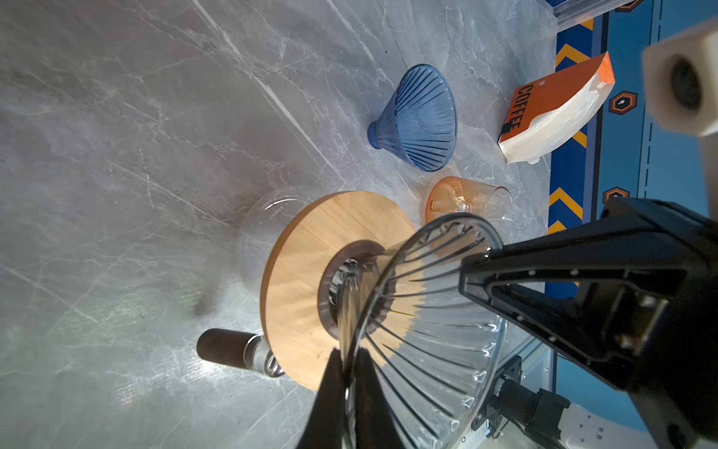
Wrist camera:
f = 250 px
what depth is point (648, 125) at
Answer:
0.535 meters.
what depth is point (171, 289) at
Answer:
0.208 meters.
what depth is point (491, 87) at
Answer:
0.449 meters.
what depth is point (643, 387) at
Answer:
0.105 meters.
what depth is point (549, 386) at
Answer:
0.737 meters.
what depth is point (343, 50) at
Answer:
0.279 meters.
